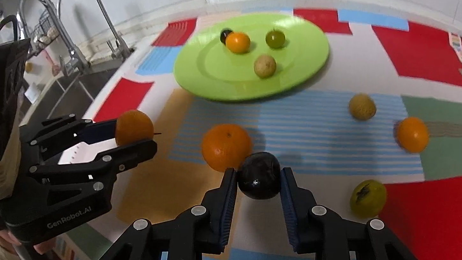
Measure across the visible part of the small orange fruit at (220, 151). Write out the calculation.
True size ≈ 4.0 cm
Opposite edges: (208, 164), (243, 128)
Apparent size = √((243 - 208)² + (164 - 128)²) = 50 px
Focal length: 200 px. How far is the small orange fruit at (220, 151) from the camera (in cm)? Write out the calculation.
Distance = focal length × true size / apparent size = 200 × 4.0 / 50 = 16.0 cm
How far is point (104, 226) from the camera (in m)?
0.136
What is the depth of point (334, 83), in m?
0.216
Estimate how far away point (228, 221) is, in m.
0.079
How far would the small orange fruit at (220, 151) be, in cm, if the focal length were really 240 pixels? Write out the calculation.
Distance = focal length × true size / apparent size = 240 × 4.0 / 50 = 19.2 cm
